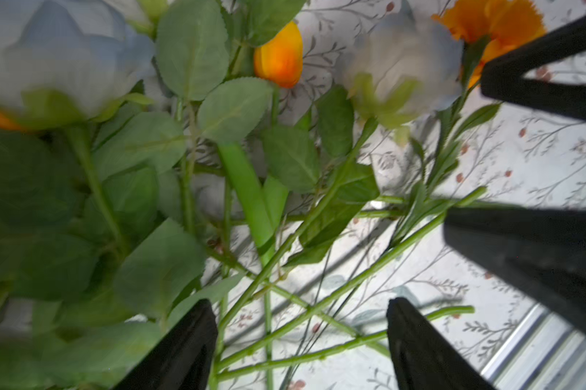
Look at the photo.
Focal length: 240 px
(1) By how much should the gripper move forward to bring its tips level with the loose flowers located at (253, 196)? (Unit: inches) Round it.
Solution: 3 in
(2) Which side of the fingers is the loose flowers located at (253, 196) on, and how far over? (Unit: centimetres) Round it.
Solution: 3 cm left
